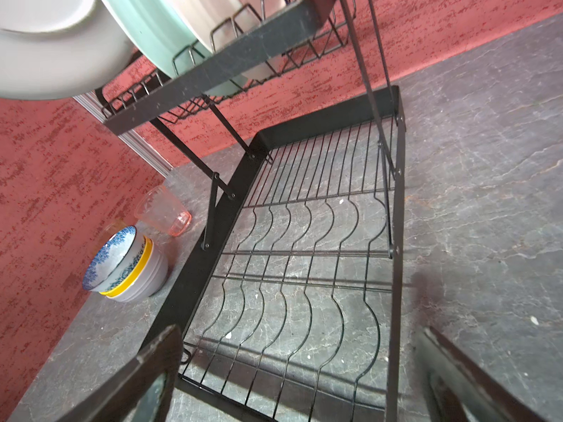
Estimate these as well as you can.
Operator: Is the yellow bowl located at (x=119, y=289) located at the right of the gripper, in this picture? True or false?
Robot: False
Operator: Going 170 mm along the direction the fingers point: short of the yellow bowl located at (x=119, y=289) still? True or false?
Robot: True
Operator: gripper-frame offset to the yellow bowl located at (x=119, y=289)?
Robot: Left: 289 mm; down: 209 mm; forward: 237 mm
